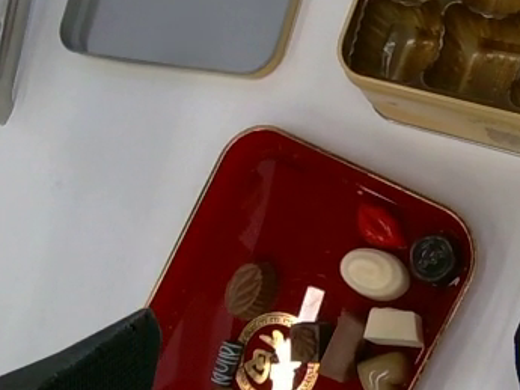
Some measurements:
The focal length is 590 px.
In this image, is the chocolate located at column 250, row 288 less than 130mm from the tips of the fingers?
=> No
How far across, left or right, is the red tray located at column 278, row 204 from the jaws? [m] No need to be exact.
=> 0.04m to the left
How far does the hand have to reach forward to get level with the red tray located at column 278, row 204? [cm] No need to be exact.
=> 17cm
